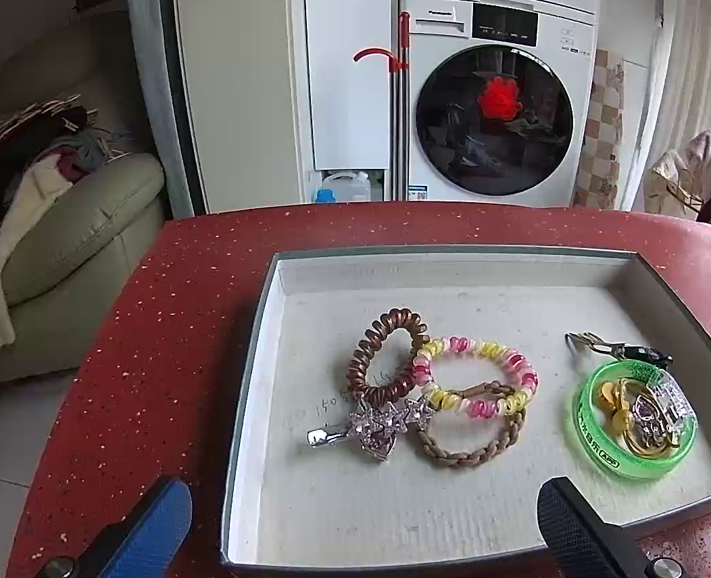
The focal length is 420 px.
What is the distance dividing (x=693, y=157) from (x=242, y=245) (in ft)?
3.646

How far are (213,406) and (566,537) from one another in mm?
200

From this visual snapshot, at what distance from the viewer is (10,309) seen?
2.366ft

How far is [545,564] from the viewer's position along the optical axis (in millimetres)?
138

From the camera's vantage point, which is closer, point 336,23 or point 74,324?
point 74,324

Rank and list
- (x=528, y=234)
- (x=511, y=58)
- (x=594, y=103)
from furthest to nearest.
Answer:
(x=594, y=103), (x=511, y=58), (x=528, y=234)

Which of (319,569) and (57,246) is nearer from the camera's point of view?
(319,569)

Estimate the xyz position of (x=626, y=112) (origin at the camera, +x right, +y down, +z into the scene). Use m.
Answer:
(0.963, -0.692, 1.194)

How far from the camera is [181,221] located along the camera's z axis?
436 mm

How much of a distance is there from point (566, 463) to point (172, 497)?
18.1 centimetres

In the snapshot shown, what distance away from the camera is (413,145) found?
3.990 ft

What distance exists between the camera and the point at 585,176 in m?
1.273

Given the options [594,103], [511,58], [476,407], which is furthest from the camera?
[594,103]

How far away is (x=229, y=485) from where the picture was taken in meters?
0.144

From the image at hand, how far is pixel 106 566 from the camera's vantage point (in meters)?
0.058

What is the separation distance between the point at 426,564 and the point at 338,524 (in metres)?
0.057

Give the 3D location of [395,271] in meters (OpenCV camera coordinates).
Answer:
(0.028, -0.013, 0.296)

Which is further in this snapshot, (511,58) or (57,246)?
(511,58)

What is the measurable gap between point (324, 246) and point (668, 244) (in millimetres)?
392

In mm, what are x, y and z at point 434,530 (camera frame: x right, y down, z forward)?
(35, 103, 156)

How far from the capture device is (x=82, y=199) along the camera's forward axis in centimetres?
73.1

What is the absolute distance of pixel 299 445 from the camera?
7.75 inches

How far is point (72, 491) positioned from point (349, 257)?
23.4 cm
